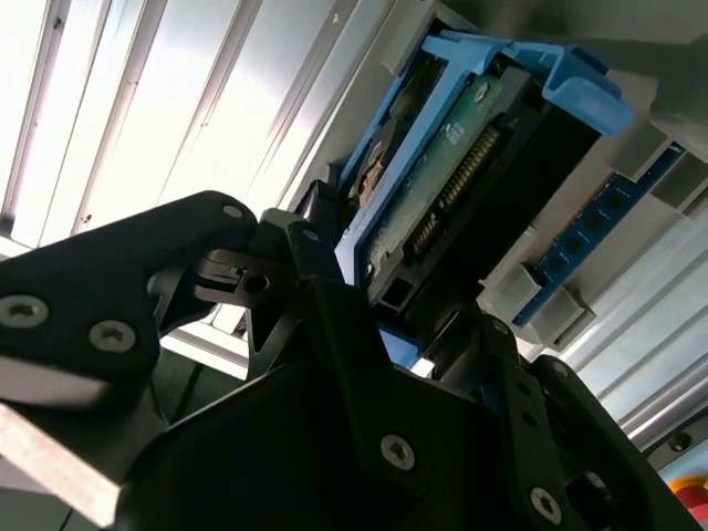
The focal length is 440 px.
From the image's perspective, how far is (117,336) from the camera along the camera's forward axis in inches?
2.54

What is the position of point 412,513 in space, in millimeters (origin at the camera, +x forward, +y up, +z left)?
(62, -36, -9)

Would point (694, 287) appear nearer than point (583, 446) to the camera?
No

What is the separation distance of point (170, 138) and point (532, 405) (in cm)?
23.4

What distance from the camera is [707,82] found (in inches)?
4.02

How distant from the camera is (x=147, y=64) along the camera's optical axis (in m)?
0.228

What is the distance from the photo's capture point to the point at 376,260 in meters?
0.125

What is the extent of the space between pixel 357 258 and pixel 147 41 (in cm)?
17.8

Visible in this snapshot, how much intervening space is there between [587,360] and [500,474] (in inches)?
12.17

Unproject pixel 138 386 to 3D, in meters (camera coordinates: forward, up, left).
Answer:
(0.063, -0.018, 0.031)

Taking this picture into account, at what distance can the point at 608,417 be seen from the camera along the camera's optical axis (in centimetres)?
10.3

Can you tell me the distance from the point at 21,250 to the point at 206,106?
0.519 ft

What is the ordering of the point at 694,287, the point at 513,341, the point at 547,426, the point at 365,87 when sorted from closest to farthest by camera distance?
the point at 547,426 → the point at 513,341 → the point at 365,87 → the point at 694,287

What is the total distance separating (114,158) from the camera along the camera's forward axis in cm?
25.3

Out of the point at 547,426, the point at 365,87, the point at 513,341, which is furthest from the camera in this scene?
the point at 365,87

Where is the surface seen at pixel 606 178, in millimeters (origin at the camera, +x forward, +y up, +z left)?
(255, 50, -149)

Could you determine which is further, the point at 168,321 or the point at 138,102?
the point at 138,102

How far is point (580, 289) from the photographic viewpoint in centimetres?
29.5

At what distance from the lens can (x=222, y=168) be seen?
0.257 meters

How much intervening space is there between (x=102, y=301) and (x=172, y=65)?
202mm

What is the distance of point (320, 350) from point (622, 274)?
11.33 inches

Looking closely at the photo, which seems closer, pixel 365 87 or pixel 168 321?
pixel 168 321

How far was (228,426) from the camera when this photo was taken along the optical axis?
64mm
